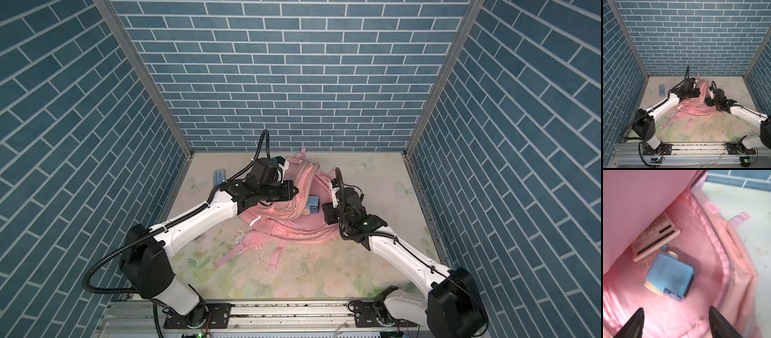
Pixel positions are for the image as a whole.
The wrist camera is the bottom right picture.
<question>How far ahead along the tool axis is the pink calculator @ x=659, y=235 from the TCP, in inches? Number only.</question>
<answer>6</answer>
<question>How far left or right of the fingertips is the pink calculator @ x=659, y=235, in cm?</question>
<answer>3 left</answer>
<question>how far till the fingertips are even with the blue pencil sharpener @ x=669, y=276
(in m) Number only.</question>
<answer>0.07</answer>
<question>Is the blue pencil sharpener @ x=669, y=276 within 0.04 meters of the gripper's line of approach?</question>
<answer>yep</answer>
